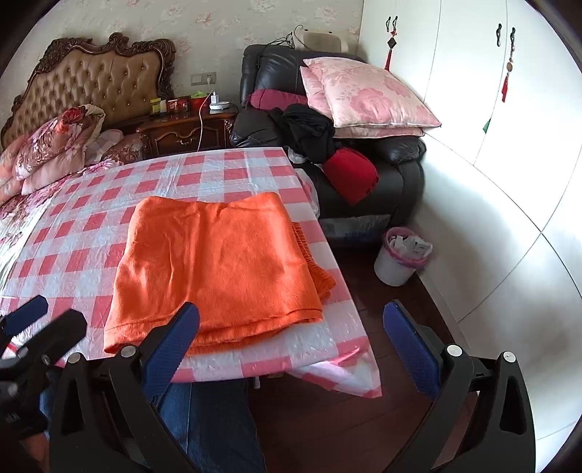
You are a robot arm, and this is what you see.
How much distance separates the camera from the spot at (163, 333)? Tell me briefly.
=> Estimated at 7.4 cm.
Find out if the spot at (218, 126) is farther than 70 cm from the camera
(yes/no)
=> yes
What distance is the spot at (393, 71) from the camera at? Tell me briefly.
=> 89.5 cm or so.
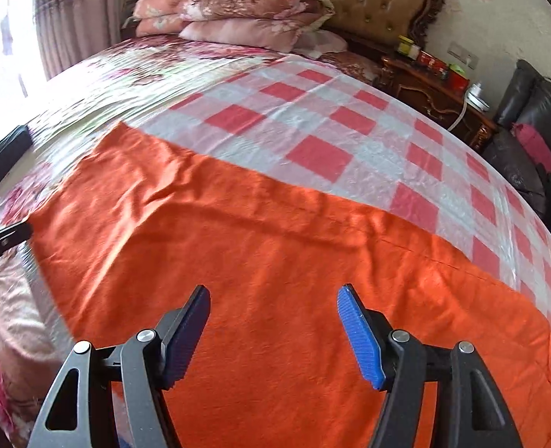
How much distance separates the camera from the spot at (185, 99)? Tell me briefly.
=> Estimated at 28.0 cm.
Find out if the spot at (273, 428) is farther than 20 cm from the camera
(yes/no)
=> no
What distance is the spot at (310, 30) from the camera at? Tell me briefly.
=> 83.8 cm or so.
